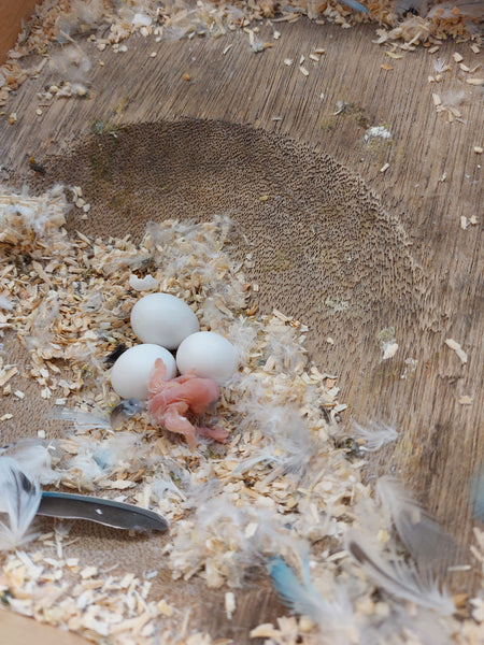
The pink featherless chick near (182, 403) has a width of 1.7 cm.
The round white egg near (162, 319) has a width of 1.4 cm.
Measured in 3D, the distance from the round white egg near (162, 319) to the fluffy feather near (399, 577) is 9.5 cm.
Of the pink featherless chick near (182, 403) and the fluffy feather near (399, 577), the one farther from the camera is the pink featherless chick.
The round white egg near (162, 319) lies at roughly 26.1 cm from the camera.
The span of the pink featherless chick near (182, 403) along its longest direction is 2.6 cm.
